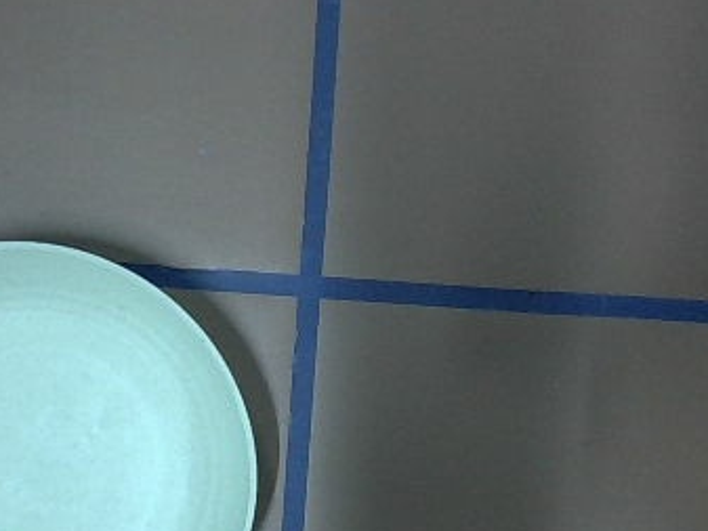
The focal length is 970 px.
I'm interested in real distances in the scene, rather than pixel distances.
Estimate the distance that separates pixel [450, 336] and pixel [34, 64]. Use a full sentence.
Measured point to point, pixel [450, 336] and pixel [34, 64] are 21.9 cm apart.

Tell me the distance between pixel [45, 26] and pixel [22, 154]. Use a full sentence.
The segment joining pixel [45, 26] and pixel [22, 154] has a length of 5.6 cm.

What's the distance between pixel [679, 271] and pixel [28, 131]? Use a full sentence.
As the crow flies, pixel [679, 271] to pixel [28, 131] is 29.5 cm.

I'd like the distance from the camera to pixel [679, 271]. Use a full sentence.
Pixel [679, 271] lies at roughly 43.7 cm from the camera.

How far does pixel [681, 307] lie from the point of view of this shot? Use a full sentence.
The range from the camera to pixel [681, 307] is 43.7 cm.

